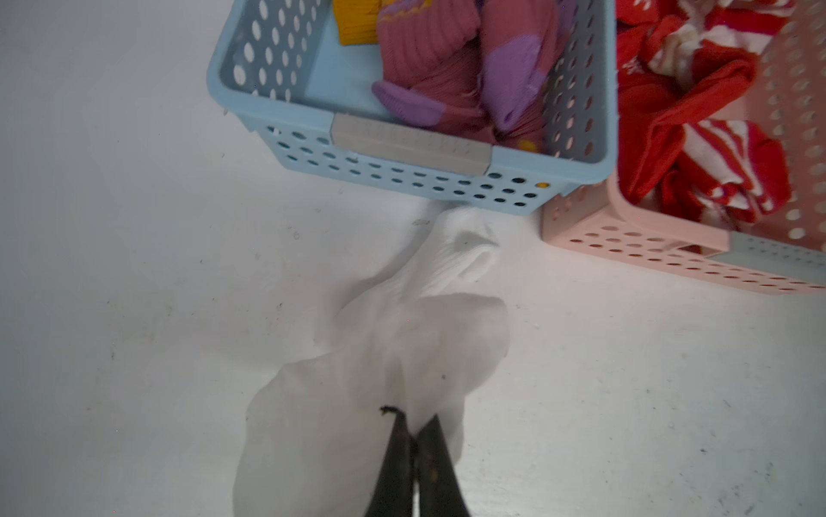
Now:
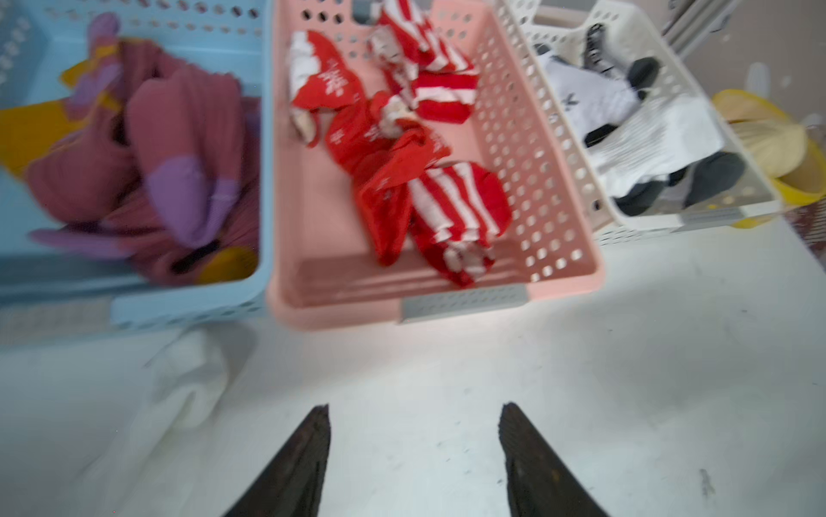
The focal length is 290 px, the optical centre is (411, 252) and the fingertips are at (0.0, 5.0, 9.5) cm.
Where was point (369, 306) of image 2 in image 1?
[701, 228]
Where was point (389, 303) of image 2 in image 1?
[718, 231]
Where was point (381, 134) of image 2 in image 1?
[644, 68]
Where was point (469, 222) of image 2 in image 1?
[754, 186]
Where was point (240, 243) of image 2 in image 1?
[528, 138]
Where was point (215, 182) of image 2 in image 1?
[534, 72]
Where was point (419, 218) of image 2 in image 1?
[693, 166]
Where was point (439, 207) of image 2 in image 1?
[722, 159]
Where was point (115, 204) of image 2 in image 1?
[426, 76]
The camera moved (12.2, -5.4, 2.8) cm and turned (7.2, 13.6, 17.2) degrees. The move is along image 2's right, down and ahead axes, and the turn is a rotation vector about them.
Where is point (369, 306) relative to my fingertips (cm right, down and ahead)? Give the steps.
In image 1: (701, 228)
Lens distortion: small
Corrected for the turn = (701, 228) rotated by (-7.2, -13.6, -17.2) degrees = (575, 205)
Shift in x = 575 - 369 = 206 px
Pixels from centre = 575 - 411 = 164 px
Depth = (focal length · move right - pixels from centre · move ahead) / shift = (290 · 12.2 - 164 · 2.8) / 206 = (3538 - 459.2) / 206 = 3078.8 / 206 = 14.9 cm
Right of the camera ≈ -2.2 cm
Down from the camera ≈ 2.6 cm
From the fingertips = (right, down, depth) - fingertips = (-2.2, 2.6, 14.9) - (0.0, 5.0, 9.5) = (-2.2, -2.4, 5.4) cm
Would closing now pinch that exact spot? no
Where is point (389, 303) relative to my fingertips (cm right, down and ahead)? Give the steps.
In image 1: (718, 231)
Lens distortion: small
Corrected for the turn = (718, 231) rotated by (-7.2, -13.6, -17.2) degrees = (587, 204)
Shift in x = 587 - 389 = 198 px
Pixels from centre = 587 - 411 = 176 px
Depth = (focal length · move right - pixels from centre · move ahead) / shift = (290 · 12.2 - 176 · 2.8) / 198 = (3538 - 492.8) / 198 = 3045.2 / 198 = 15.4 cm
Right of the camera ≈ -1.1 cm
Down from the camera ≈ 2.5 cm
From the fingertips = (right, down, depth) - fingertips = (-1.1, 2.5, 15.4) - (0.0, 5.0, 9.5) = (-1.1, -2.5, 5.9) cm
Would closing now pinch that exact spot? no
